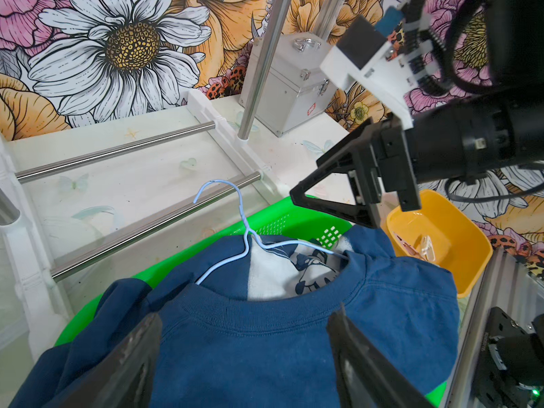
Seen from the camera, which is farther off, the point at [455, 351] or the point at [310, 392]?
Measured from the camera, the farther of the point at [455, 351] and the point at [310, 392] is the point at [455, 351].
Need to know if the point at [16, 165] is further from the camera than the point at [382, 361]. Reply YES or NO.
YES
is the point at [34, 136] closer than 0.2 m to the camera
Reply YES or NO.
NO
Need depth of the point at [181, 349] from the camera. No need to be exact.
In this image, the depth of the point at [181, 349] is roughly 0.18 m.
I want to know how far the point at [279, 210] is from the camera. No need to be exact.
Measured from the camera, the point at [279, 210] is 0.34 m away.
